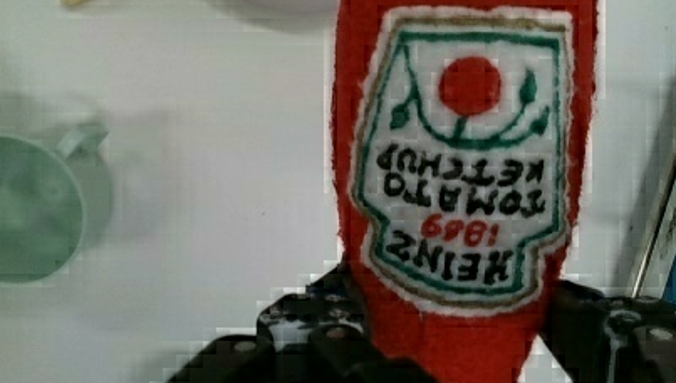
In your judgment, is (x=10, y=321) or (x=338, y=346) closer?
(x=338, y=346)

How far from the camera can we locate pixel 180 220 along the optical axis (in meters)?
0.482

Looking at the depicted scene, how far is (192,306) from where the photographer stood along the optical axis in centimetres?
47.8

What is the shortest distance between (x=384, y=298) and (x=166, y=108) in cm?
41.0

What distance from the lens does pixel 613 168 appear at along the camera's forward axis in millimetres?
466

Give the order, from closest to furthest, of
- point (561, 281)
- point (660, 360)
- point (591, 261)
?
point (660, 360)
point (561, 281)
point (591, 261)

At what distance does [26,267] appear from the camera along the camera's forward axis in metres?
0.453

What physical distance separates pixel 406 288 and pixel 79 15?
1.591 ft

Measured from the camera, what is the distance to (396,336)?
0.130m

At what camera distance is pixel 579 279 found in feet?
1.506

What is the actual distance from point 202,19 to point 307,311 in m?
0.428

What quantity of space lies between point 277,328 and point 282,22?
1.358ft

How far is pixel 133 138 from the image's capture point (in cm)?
48.6

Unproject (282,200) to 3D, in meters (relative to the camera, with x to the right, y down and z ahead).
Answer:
(-0.052, 0.009, 0.482)

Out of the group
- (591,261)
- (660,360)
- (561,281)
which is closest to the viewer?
(660,360)

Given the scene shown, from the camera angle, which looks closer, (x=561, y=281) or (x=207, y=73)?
(x=561, y=281)

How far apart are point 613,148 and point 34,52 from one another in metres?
0.545

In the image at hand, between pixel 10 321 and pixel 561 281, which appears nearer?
pixel 561 281

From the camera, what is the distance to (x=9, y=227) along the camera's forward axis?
1.538ft

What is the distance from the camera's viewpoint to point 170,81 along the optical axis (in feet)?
1.596

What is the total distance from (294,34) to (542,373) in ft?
1.245

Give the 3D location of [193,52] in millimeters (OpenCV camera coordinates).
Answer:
(-135, -130, 486)

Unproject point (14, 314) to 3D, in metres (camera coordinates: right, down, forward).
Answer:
(-0.304, 0.116, 0.488)
